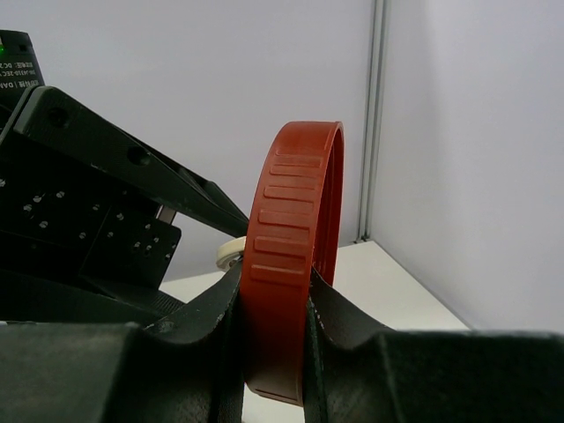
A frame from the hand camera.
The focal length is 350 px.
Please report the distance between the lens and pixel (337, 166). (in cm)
17.4
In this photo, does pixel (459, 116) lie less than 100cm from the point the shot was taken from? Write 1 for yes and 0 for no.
1
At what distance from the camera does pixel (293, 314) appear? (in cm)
9.7
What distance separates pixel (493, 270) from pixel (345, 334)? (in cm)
62.8
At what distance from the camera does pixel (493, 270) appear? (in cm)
58.8
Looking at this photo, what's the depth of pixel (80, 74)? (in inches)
25.0
